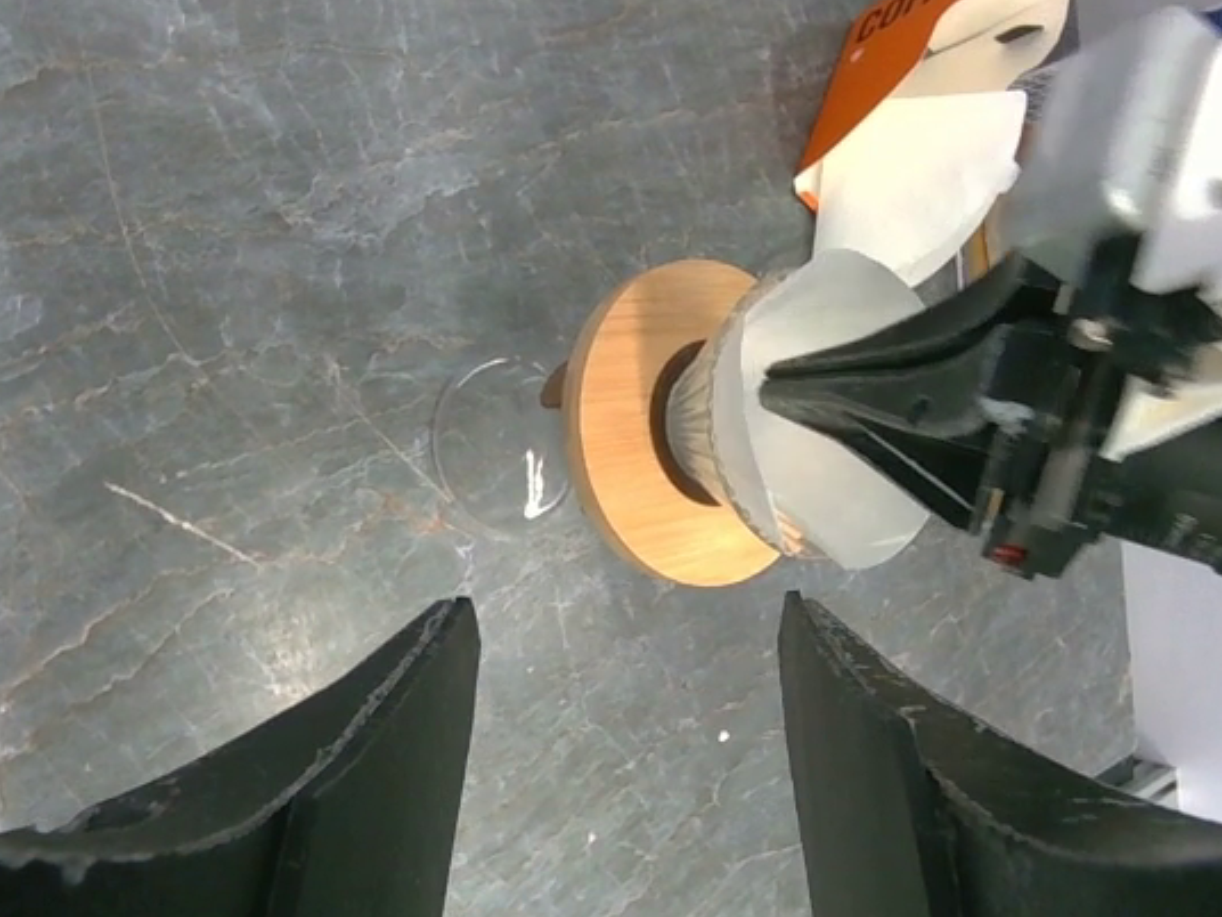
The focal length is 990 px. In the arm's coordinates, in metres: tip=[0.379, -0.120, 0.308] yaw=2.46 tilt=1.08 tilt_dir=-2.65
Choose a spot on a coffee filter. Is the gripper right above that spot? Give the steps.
Coffee filter: pixel (789, 475)
Going straight down, the gripper lands at: (188, 577)
Gap right in the picture ≈ 0.126 m
Gap up in the picture ≈ 0.033 m
Picture right, in the arm's axes = (cos(yaw), sin(yaw)) = (cos(2.46), sin(2.46)) = (-0.777, 0.630)
Picture up, in the arm's axes = (-sin(yaw), cos(yaw)) = (-0.630, -0.777)
Move = gap right * picture right + gap up * picture up = 0.126 * (-0.777, 0.630) + 0.033 * (-0.630, -0.777) = (-0.119, 0.054) m
New position = tip + move = (0.379, -0.120) + (-0.119, 0.054) = (0.260, -0.066) m
Distance to move = sqrt((-0.119)^2 + 0.054^2) = 0.131 m
Lined up (within 0.02 m)? 0.131 >= 0.02, so no
